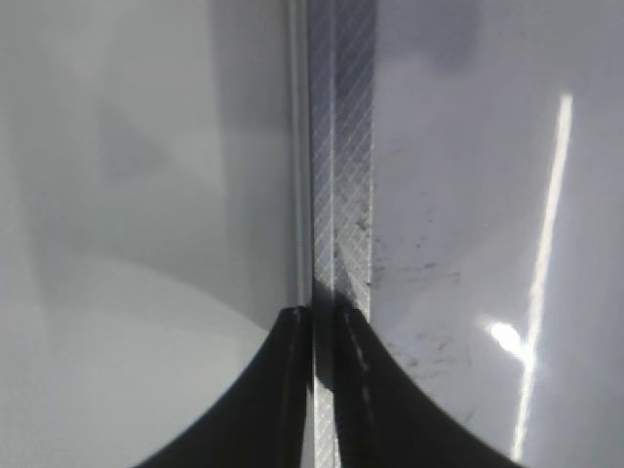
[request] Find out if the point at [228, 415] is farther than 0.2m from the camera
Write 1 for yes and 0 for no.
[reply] 0
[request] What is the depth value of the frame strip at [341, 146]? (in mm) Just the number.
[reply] 106
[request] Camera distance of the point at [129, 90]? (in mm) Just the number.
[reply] 98
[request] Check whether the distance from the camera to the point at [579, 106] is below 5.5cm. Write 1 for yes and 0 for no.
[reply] 0
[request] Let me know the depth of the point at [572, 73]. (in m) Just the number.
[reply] 0.118
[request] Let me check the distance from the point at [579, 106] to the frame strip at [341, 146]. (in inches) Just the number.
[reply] 2.5
